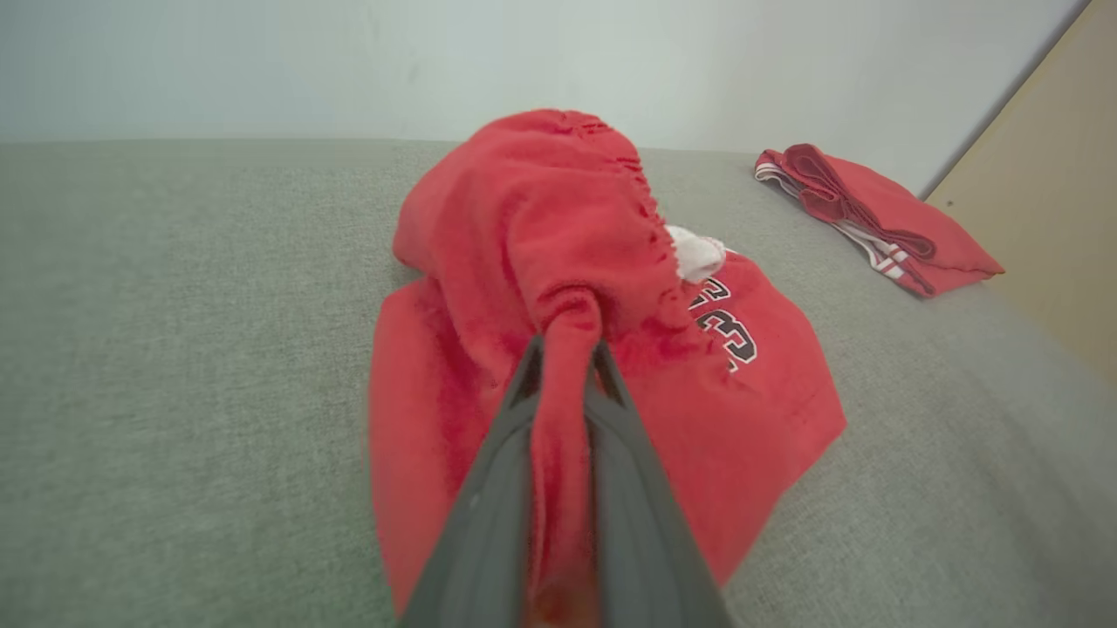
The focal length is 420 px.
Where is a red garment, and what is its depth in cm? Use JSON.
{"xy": [925, 251], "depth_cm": 29.9}
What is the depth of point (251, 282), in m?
0.15
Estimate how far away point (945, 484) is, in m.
0.19
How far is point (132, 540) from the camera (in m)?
0.10
